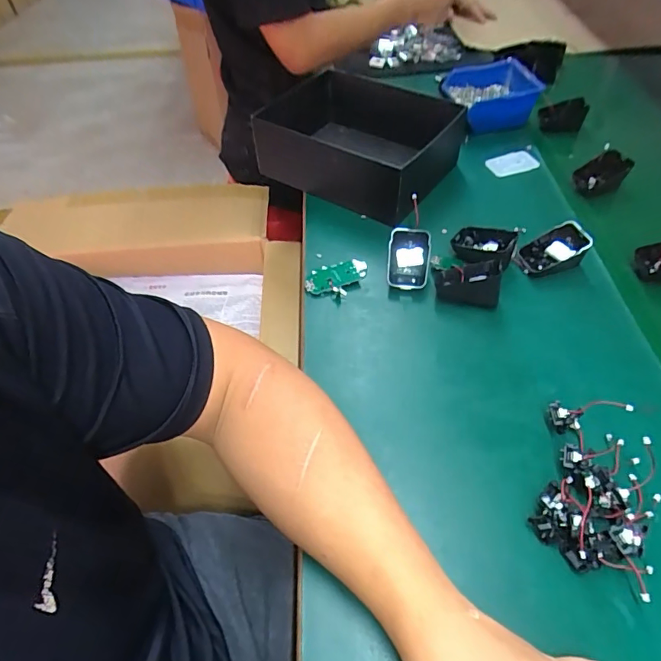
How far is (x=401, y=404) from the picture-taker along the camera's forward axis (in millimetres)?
434

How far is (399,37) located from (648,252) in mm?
601

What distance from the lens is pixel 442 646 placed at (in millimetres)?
269

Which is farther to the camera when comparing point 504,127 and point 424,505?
point 504,127

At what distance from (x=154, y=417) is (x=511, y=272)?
0.42m

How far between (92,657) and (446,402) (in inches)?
12.78

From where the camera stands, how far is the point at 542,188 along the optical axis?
62.9 cm

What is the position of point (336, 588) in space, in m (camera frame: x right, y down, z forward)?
(0.004, 0.189, 0.338)

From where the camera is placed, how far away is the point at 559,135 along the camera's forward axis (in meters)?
0.73

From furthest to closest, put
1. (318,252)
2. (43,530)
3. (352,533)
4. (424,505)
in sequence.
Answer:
(318,252)
(424,505)
(352,533)
(43,530)

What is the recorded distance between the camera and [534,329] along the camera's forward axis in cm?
47.6

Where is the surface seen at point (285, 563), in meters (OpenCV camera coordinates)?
(-0.049, 0.254, 0.502)

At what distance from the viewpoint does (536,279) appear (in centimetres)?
52.7

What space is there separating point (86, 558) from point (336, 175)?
1.560ft

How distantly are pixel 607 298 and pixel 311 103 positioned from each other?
499mm

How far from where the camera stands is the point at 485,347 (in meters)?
0.46

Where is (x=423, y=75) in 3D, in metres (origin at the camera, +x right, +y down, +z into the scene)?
(0.161, -0.444, 0.803)

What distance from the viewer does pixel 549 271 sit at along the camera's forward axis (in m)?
0.53

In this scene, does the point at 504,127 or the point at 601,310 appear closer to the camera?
the point at 601,310

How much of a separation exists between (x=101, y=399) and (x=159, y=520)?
0.881ft

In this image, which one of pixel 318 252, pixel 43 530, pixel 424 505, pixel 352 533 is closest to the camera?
pixel 43 530

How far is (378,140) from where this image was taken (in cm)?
69.3

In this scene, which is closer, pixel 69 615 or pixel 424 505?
pixel 69 615
